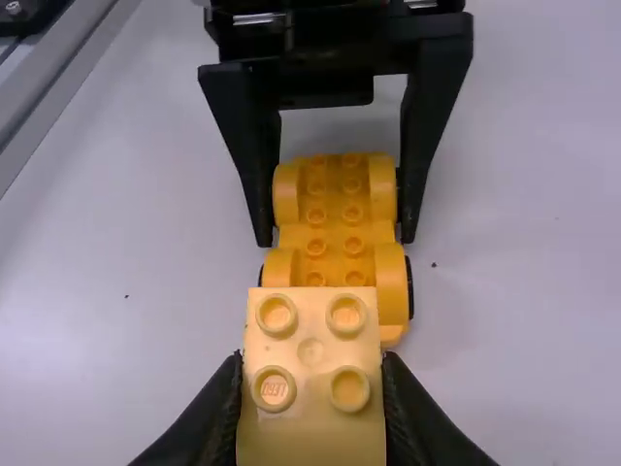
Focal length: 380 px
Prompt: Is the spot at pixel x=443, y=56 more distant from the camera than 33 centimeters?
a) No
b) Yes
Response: a

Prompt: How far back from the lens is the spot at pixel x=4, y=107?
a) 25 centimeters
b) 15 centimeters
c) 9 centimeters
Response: a

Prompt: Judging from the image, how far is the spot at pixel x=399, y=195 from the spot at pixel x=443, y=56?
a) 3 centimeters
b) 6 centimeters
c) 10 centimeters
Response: b

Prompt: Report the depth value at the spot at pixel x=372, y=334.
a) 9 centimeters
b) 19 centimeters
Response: a

